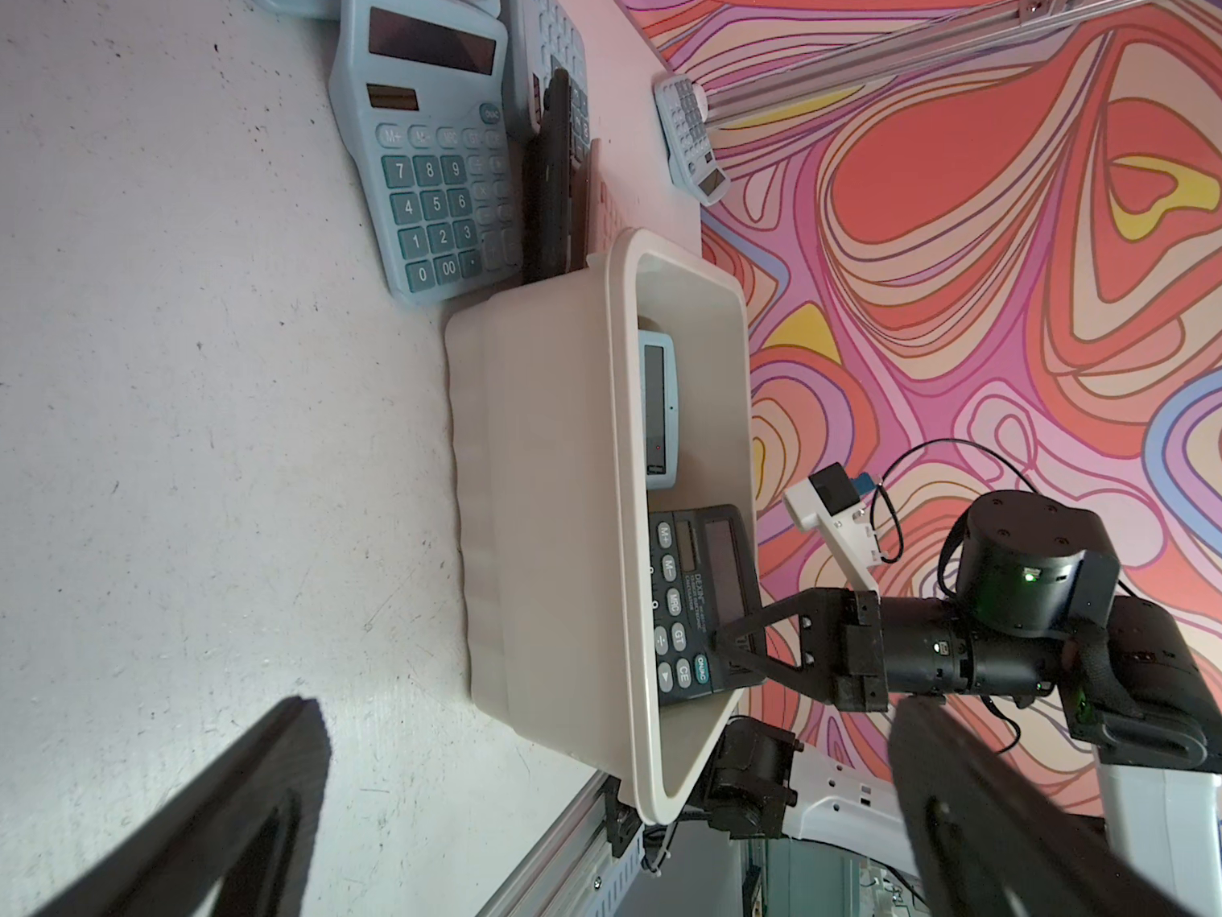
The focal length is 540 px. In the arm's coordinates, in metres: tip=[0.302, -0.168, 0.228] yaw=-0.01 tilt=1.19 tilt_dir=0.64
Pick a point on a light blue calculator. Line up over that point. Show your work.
Light blue calculator: at (416, 80)
Going straight down, the gripper lands at: (95, 616)
Error right in the image ≈ 0.098 m
Error up in the image ≈ 0.250 m
Image right, in the arm's axes = (cos(yaw), sin(yaw)) = (cos(-0.01), sin(-0.01)) = (1.000, -0.010)
Image up, in the arm's axes = (-sin(yaw), cos(yaw)) = (0.010, 1.000)
Move = error right * image right + error up * image up = 0.098 * (1.000, -0.010) + 0.250 * (0.010, 1.000) = (0.101, 0.249) m
Goal = tip + move = (0.302, -0.168) + (0.101, 0.249) = (0.403, 0.081) m
Distance to move = sqrt(0.101^2 + 0.249^2) = 0.269 m
Already lined up (within 0.02 m)? 0.269 >= 0.02, so no
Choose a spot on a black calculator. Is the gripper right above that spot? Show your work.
Black calculator: at (706, 589)
Going straight down, the gripper lands at: (95, 616)
Error right in the image ≈ 0.292 m
Error up in the image ≈ -0.024 m (measured parallel to the ground, though from here the point appears above the landing spot)
Image right, in the arm's axes = (cos(yaw), sin(yaw)) = (cos(-0.01), sin(-0.01)) = (1.000, -0.010)
Image up, in the arm's axes = (-sin(yaw), cos(yaw)) = (0.010, 1.000)
Move = error right * image right + error up * image up = 0.292 * (1.000, -0.010) + (-0.024) * (0.010, 1.000) = (0.292, -0.027) m
Goal = tip + move = (0.302, -0.168) + (0.292, -0.027) = (0.594, -0.195) m
Distance to move = sqrt(0.292^2 + (-0.027)^2) = 0.293 m
Lined up (within 0.02 m)? 0.293 >= 0.02, so no
